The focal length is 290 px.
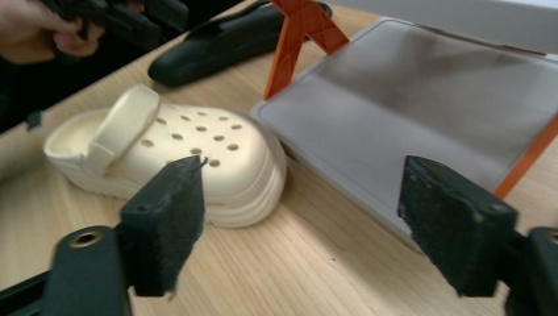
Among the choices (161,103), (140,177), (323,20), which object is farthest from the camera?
(323,20)

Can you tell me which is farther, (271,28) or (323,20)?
(271,28)

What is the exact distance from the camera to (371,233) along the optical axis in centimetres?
22.3

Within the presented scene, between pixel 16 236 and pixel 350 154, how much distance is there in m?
0.35

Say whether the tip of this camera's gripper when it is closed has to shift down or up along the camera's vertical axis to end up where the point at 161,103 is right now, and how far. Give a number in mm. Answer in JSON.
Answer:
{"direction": "up", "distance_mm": 56}

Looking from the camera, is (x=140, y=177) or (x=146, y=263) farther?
(x=140, y=177)

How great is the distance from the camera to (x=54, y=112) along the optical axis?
439 millimetres

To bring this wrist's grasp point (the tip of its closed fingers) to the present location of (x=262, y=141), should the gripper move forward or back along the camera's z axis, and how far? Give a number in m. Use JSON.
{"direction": "forward", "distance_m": 0.114}

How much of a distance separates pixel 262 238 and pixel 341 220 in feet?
0.22

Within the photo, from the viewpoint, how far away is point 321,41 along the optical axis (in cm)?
34.2

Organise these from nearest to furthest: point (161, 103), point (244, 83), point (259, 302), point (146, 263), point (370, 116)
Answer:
point (146, 263) → point (259, 302) → point (161, 103) → point (370, 116) → point (244, 83)

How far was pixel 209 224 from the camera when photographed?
25.8 cm

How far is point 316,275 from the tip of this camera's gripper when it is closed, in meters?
0.13

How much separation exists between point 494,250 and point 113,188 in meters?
0.30

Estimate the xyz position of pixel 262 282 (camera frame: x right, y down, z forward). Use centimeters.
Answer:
(-1.2, 9.5, 21.7)

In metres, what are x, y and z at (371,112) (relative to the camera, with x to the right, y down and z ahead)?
(0.096, -0.047, 0.295)

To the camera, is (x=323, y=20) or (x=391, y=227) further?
(x=323, y=20)

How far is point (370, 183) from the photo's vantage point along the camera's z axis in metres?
0.24

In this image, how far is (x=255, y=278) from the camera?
8.65 inches

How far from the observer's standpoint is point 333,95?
0.32 meters

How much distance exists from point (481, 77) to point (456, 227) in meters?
0.30

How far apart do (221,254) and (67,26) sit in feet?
0.81

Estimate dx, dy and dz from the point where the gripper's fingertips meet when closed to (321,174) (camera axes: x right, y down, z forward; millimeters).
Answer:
(31, 9, 150)

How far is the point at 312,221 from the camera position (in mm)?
239

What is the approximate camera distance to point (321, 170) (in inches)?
10.30

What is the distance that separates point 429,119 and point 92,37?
336 millimetres

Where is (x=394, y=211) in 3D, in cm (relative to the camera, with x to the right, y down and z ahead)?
(9.0, 4.2, 22.2)
